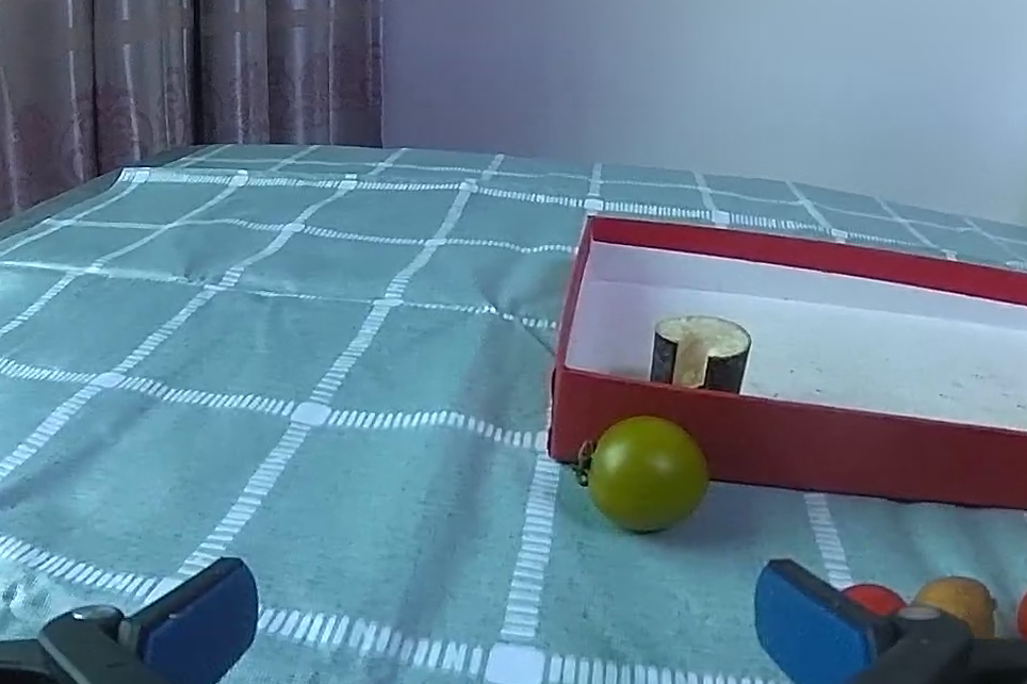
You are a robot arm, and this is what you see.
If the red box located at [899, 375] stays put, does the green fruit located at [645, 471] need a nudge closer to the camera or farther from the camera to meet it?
farther

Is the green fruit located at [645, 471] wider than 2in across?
no

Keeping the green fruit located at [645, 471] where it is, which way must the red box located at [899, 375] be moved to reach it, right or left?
left

